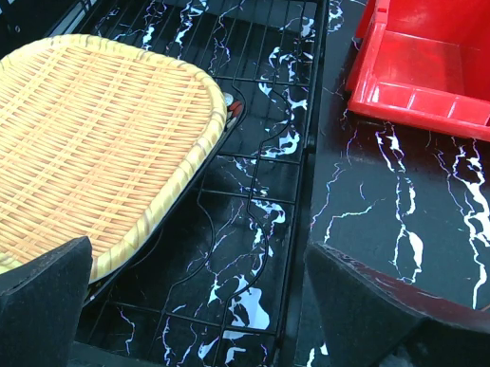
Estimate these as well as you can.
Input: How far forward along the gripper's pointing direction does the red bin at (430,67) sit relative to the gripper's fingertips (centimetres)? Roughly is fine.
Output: 26 cm
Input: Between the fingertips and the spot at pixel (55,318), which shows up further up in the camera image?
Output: the fingertips
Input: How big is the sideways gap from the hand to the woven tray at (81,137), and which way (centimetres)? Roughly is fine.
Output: 9 cm left
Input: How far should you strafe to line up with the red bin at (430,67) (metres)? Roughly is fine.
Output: 0.23 m right
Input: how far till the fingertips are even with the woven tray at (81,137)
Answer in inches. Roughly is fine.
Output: 5 in
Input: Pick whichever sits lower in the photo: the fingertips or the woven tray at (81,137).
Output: the fingertips
